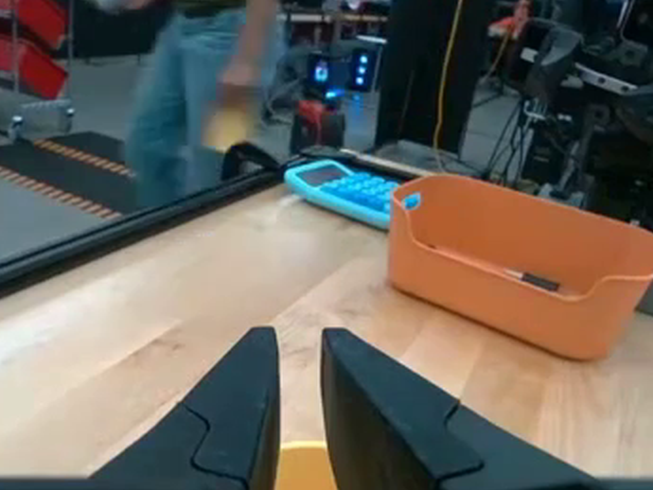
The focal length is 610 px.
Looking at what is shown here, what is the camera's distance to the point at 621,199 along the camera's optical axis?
0.69m

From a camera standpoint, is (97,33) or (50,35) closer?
(50,35)

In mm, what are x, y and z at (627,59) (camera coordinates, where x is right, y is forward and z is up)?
(249, 546, 155)

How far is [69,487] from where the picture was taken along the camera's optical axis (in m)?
0.03

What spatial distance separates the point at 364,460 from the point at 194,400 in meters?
0.02

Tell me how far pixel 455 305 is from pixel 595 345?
0.10m

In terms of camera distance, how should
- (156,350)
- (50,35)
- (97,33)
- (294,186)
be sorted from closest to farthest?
1. (156,350)
2. (294,186)
3. (50,35)
4. (97,33)

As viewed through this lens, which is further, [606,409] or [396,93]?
[396,93]

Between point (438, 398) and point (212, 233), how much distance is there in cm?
52.2

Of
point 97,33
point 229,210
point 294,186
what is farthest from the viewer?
point 97,33

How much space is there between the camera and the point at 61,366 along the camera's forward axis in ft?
1.17

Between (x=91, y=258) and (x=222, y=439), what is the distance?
0.46 metres

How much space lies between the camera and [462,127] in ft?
12.71

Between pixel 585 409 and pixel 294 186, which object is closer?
pixel 585 409

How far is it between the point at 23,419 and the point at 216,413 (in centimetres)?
29.2

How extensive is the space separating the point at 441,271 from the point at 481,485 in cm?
45.2

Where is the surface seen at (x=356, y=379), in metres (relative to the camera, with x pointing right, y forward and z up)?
(0.004, 0.084, -0.018)

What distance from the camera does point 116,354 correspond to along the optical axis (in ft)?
1.24

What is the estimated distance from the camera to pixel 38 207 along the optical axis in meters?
2.58

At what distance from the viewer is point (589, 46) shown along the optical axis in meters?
0.56

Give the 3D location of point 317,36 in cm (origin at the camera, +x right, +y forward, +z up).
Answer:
(-9.7, 529.5, 178.3)

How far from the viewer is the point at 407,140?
3999mm

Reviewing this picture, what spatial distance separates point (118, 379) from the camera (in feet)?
1.17
